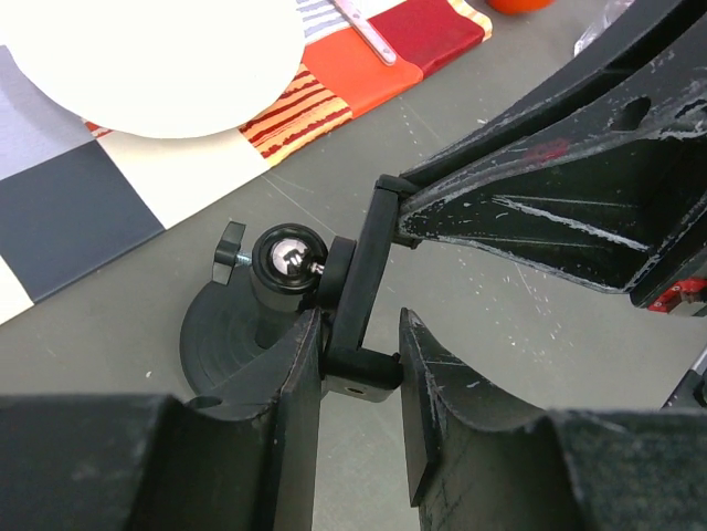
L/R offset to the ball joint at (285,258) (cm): left: 2.6
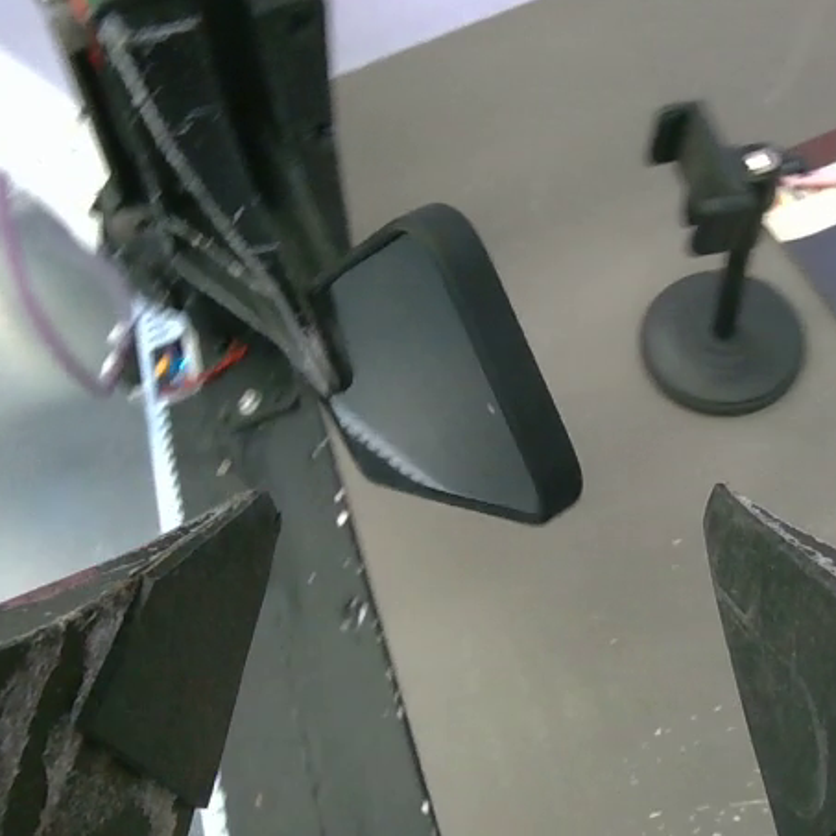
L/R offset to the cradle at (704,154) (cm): right: 9.8
